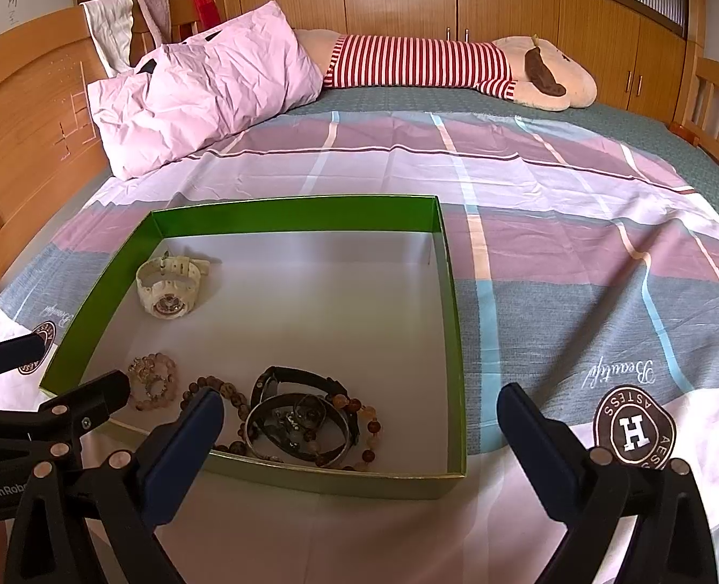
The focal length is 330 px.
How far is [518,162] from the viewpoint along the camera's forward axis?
44.7 cm

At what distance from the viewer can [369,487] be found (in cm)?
13.9

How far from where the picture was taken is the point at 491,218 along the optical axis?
0.348 m

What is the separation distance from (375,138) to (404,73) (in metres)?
0.456

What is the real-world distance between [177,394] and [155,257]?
14.5cm

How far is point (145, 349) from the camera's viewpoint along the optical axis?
0.835ft

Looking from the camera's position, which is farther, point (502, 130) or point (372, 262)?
point (502, 130)

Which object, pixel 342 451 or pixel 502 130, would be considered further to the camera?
pixel 502 130

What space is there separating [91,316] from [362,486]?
244 millimetres

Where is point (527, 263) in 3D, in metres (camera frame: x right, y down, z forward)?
(0.165, -0.028, 0.295)

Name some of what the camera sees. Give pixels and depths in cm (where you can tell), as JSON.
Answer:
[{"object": "plaid bedsheet", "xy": [582, 267], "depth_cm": 28.6}, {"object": "ring", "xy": [153, 380]}, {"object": "cream watch", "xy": [169, 286], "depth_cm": 25.1}, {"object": "shallow green box", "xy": [451, 321], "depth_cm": 17.8}, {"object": "brown bead bracelet", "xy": [227, 387]}]

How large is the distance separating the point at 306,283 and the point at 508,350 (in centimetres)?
18.2

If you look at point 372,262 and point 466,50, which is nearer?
point 372,262

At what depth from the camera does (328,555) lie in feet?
0.481

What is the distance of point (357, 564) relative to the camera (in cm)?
14.2

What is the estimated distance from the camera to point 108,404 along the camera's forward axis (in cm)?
11.1

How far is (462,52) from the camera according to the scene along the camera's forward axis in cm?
74.0

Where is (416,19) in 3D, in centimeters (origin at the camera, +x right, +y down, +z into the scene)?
(19.3, -93.9, 83.9)
